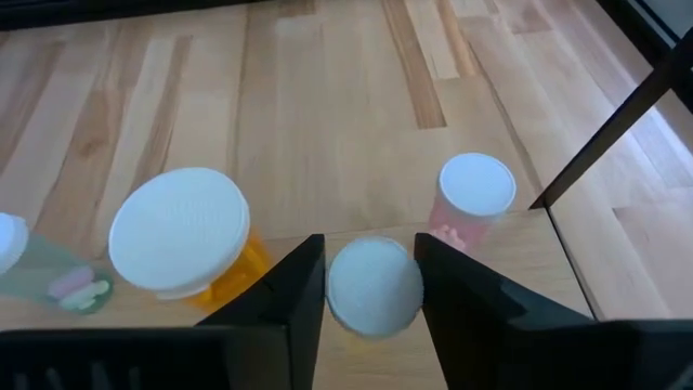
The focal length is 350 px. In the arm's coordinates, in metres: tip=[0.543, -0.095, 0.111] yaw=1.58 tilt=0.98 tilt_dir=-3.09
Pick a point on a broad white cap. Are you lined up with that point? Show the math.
Broad white cap: pixel (180, 232)
Going straight down, the gripper lands at: (377, 252)
Offset right in the picture ≈ -0.062 m
Offset up in the picture ≈ 0.007 m
Picture right, in the arm's axes = (cos(yaw), sin(yaw)) = (cos(1.58), sin(1.58)) = (-0.009, 1.000)
Picture up, in the arm's axes = (-sin(yaw), cos(yaw)) = (-1.000, -0.009)
Move = offset right × picture right + offset up × picture up = -0.062 × (-0.009, 1.000) + 0.007 × (-1.000, -0.009) = (-0.006, -0.062) m
Goal = tip + move = (0.543, -0.095) + (-0.006, -0.062) = (0.537, -0.157) m
Length of the move = √((-0.006)² + (-0.062)²) = 0.062 m
Lined up (within 0.02 m)? 0.062 ≥ 0.02, so no
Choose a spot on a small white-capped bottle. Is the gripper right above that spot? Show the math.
Small white-capped bottle: pixel (374, 285)
Going straight down, the gripper lands at: (377, 252)
Offset right in the picture ≈ -0.001 m
Offset up in the picture ≈ -0.015 m
Picture right, in the arm's axes = (cos(yaw), sin(yaw)) = (cos(1.58), sin(1.58)) = (-0.009, 1.000)
Picture up, in the arm's axes = (-sin(yaw), cos(yaw)) = (-1.000, -0.009)
Move = offset right × picture right + offset up × picture up = -0.001 × (-0.009, 1.000) + (-0.015) × (-1.000, -0.009) = (0.015, -0.001) m
Goal = tip + move = (0.543, -0.095) + (0.015, -0.001) = (0.558, -0.096) m
Length of the move = √(0.015² + (-0.001)²) = 0.015 m
Lined up (within 0.02 m)? 0.015 < 0.02, so yes
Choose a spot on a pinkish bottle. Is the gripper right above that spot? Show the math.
Pinkish bottle: pixel (472, 194)
Going straight down, the gripper lands at: (377, 252)
Offset right in the picture ≈ 0.034 m
Offset up in the picture ≈ 0.021 m
Picture right, in the arm's axes = (cos(yaw), sin(yaw)) = (cos(1.58), sin(1.58)) = (-0.009, 1.000)
Picture up, in the arm's axes = (-sin(yaw), cos(yaw)) = (-1.000, -0.009)
Move = offset right × picture right + offset up × picture up = 0.034 × (-0.009, 1.000) + 0.021 × (-1.000, -0.009) = (-0.021, 0.034) m
Goal = tip + move = (0.543, -0.095) + (-0.021, 0.034) = (0.522, -0.061) m
Length of the move = √((-0.021)² + 0.034²) = 0.040 m
Lined up (within 0.02 m)? 0.040 ≥ 0.02, so no
